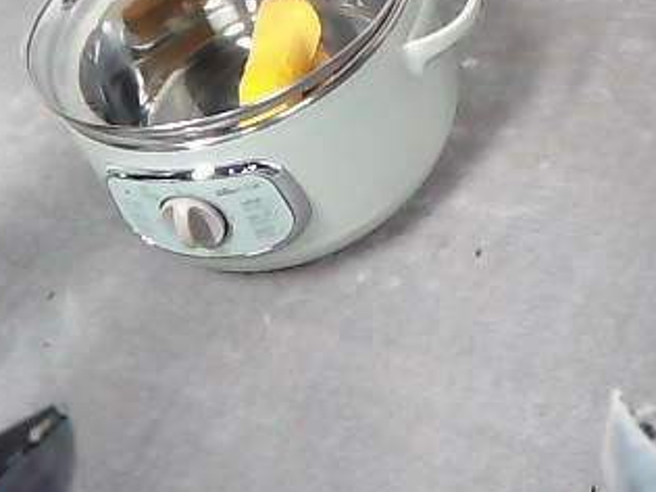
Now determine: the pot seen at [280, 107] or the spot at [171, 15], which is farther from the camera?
That would be the spot at [171, 15].

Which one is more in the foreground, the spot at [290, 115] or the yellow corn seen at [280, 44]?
The spot at [290, 115] is closest.

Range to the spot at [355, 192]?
I'd estimate 542 mm.

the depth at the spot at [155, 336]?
Its depth is about 601 mm.

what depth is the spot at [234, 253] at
Depth: 553 mm.

